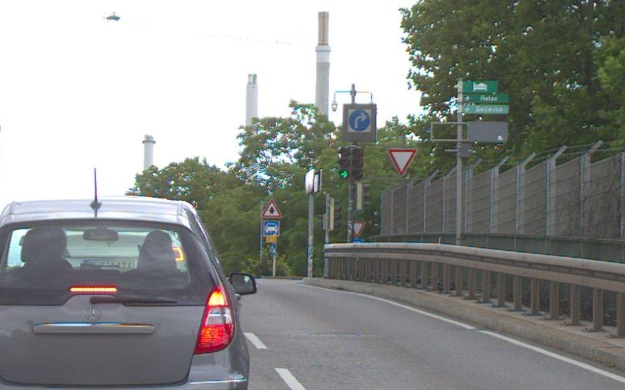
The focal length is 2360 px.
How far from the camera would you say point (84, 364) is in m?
13.0

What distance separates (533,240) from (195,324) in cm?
2392

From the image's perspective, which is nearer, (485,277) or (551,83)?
(485,277)

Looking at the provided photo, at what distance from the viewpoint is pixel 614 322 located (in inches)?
1062

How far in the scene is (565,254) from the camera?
112 feet

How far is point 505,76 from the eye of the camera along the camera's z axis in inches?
1892

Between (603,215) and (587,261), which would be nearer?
(587,261)

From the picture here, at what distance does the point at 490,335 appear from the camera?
29028 mm

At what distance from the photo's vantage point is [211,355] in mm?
12966

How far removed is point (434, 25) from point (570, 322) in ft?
72.2

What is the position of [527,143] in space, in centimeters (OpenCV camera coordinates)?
(423, -100, 4688)

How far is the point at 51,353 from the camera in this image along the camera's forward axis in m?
13.0

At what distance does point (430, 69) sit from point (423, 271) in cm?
711

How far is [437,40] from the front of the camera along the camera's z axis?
163 ft

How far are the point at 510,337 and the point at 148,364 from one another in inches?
629

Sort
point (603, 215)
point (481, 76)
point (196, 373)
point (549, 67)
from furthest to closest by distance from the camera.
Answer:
point (481, 76), point (549, 67), point (603, 215), point (196, 373)

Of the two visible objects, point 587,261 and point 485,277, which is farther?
point 485,277

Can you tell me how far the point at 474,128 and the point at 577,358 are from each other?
2463 cm

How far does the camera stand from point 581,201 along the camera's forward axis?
34.4m

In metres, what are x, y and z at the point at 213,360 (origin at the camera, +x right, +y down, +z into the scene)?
(-0.54, 0.89, 12.76)

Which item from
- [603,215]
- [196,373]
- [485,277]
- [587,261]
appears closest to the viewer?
[196,373]

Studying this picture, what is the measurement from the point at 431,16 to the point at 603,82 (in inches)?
262

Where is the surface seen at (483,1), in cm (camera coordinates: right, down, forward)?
(314, -354, 4371)
